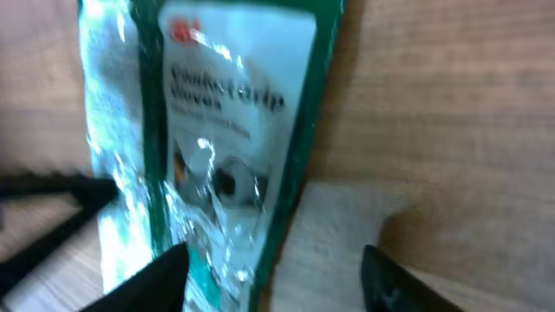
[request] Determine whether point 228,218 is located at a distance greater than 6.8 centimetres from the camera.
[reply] Yes.
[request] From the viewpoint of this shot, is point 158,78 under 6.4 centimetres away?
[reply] No.
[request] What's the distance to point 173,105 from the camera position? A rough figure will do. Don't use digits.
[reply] Eleven centimetres.
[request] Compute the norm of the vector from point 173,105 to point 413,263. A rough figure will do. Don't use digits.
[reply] Eleven centimetres.
